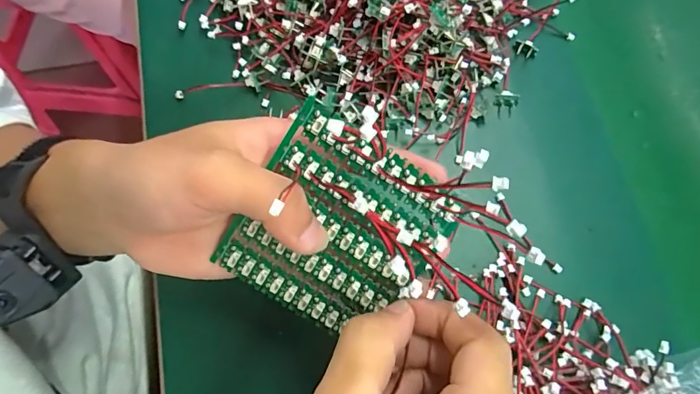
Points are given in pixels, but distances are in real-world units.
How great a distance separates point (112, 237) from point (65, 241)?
0.166ft

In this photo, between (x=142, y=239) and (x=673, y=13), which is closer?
(x=142, y=239)

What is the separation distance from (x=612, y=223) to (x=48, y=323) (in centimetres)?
100.3

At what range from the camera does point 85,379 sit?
13.14 inches

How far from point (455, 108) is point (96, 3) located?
1.646 feet

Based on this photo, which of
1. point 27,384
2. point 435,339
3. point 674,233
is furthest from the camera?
point 674,233

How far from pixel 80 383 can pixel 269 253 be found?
23.5cm

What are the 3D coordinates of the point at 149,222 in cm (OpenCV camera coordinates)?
(-8.0, 1.0, 17.9)

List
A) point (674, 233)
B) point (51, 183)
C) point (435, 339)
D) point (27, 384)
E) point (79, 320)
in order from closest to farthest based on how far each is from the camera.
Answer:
1. point (435, 339)
2. point (51, 183)
3. point (27, 384)
4. point (79, 320)
5. point (674, 233)

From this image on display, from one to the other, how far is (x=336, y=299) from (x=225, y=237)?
0.058 metres

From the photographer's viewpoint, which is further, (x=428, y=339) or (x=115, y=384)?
(x=115, y=384)

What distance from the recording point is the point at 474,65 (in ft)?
0.987

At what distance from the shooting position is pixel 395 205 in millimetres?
194

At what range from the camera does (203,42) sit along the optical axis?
0.315 m

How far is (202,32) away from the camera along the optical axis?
1.031 ft

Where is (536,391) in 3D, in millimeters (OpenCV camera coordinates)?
(95, 99, 229)

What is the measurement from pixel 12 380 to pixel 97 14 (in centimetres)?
47.5

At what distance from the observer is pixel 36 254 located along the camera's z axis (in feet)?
0.751

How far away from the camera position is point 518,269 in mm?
264

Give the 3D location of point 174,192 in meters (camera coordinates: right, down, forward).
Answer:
(-0.066, -0.002, 0.169)

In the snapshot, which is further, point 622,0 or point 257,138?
point 622,0

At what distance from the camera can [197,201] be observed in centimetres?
17.0

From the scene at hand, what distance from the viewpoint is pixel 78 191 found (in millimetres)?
201
